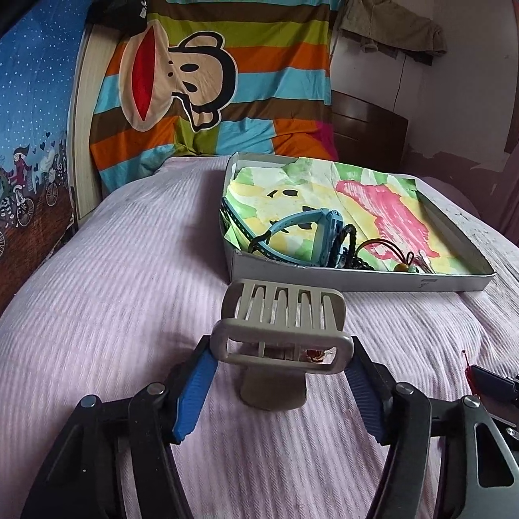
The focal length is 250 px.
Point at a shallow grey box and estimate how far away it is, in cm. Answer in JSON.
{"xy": [244, 265], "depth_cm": 16.7}
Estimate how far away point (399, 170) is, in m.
1.546
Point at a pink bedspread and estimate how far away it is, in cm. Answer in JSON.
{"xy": [105, 317], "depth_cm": 10.5}
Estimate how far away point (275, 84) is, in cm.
103.9
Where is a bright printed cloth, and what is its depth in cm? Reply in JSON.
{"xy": [216, 78], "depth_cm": 97.1}
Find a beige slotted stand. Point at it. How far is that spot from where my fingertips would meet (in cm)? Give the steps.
Where the fingertips would meet: pixel (279, 342), depth: about 13.1 cm
Beige slotted stand: pixel (287, 319), depth: about 9.4 cm
Ahead = object depth - fingertip depth = 9.4 - 13.1 = -3.7 cm
Right of the fingertips: about 0.3 cm
Down from the fingertips: about -1.9 cm
Distance = sqrt(ahead^2 + right^2 + down^2) = sqrt((-3.7)^2 + 0.3^2 + (-1.9)^2) = 4.2 cm
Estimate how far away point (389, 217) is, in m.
0.345
